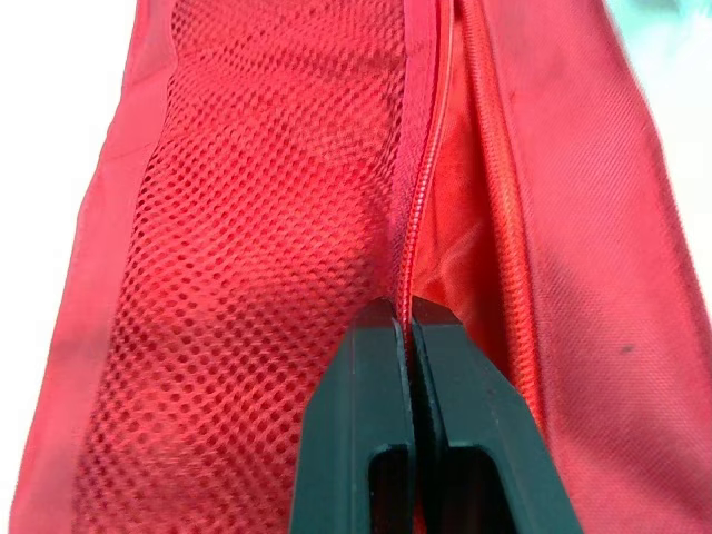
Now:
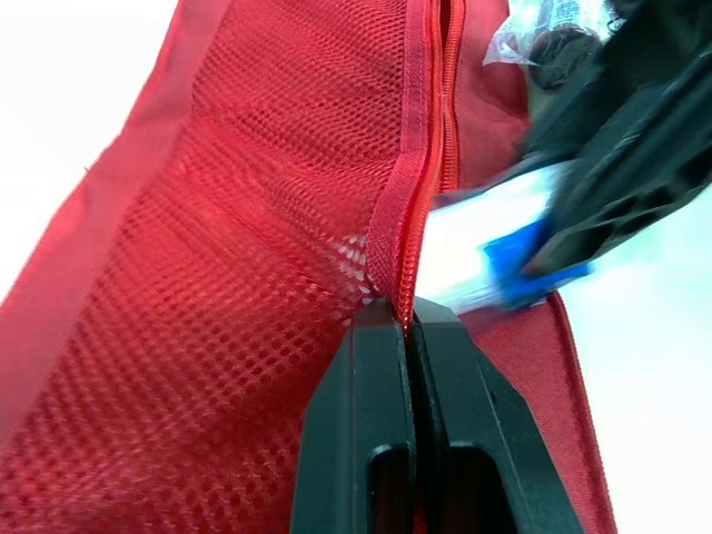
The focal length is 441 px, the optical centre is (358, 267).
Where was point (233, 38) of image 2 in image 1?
out of view
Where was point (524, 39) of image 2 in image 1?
out of view
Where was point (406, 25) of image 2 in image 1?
out of view
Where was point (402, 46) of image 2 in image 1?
out of view
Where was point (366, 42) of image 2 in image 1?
out of view
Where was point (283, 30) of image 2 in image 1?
out of view
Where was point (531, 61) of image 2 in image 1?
out of view
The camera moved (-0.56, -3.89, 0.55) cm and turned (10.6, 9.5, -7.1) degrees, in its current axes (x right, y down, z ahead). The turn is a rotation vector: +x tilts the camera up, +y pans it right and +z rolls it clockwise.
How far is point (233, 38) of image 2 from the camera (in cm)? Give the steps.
In image 1: out of view, so can't triangulate
Depth by eye ≈ 16.9 cm
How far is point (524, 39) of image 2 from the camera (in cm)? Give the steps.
In image 1: out of view, so can't triangulate
Depth by eye ≈ 17.2 cm
